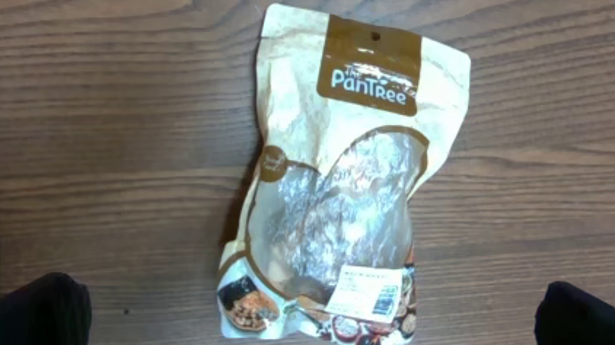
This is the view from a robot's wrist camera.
The side offset from the fingertips to the white label sticker at (367, 293) works out to 3.9 centimetres to the right.
For the fingertips to be even with the white label sticker at (367, 293), the arm must advance 16.6 centimetres.
